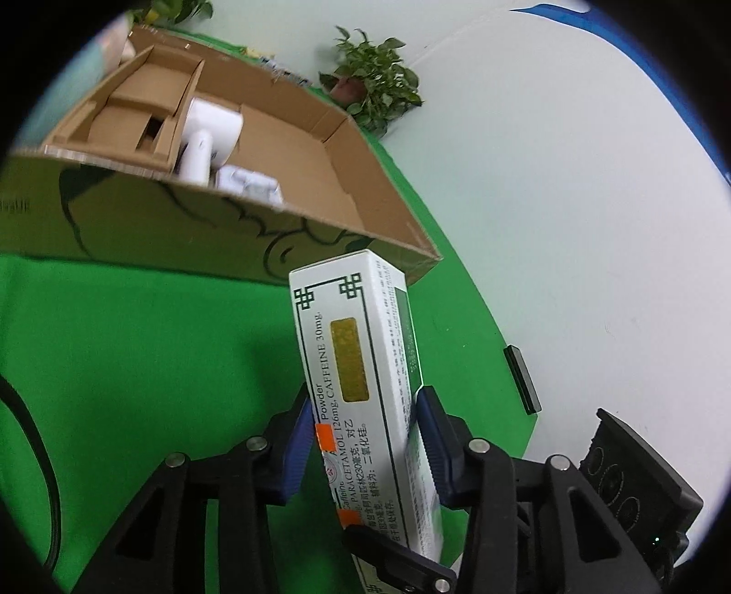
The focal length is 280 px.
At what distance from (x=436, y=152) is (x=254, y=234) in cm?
84.1

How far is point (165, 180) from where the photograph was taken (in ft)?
0.314

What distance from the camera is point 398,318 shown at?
4.56 inches

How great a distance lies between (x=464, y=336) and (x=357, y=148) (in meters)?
0.339

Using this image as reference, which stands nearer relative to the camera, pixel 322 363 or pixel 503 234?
pixel 322 363

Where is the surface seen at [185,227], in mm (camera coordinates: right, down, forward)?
(-102, -49, 128)

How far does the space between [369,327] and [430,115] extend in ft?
3.345

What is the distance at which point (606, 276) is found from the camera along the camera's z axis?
48.1cm

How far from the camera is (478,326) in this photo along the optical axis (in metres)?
0.517

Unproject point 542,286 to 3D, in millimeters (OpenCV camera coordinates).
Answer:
(429, -71, 592)

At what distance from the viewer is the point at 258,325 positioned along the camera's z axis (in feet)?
0.572

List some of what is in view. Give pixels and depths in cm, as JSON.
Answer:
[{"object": "green cloth", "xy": [137, 365], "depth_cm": 10.3}, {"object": "cardboard box", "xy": [192, 237], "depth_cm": 13.5}, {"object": "medicine box", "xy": [366, 393], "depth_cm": 9.9}]

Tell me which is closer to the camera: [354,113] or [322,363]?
[322,363]

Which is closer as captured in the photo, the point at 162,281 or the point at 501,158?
the point at 162,281

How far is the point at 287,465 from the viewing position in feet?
0.241

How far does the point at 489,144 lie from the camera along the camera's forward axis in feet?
2.184

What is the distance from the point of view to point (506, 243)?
0.652 m

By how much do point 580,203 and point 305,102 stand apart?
66.0 cm
